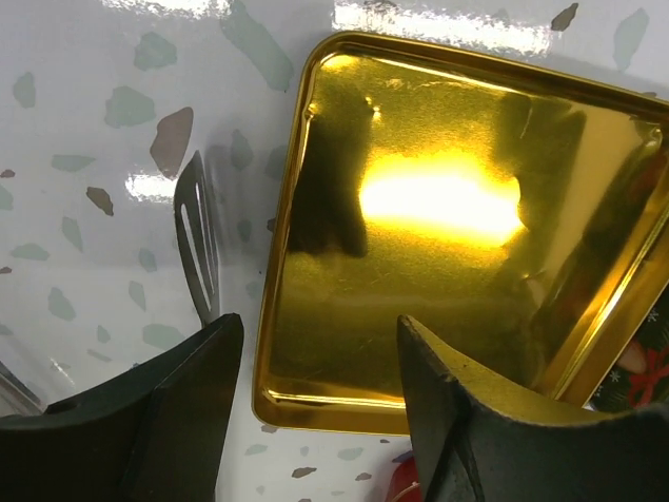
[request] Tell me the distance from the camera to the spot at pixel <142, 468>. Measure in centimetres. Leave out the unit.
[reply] 7.2
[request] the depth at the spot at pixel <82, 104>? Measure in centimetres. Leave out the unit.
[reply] 13.9
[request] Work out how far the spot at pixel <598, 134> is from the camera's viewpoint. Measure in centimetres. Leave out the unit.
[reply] 15.9
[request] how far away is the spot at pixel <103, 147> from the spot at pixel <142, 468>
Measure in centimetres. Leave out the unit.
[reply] 11.6
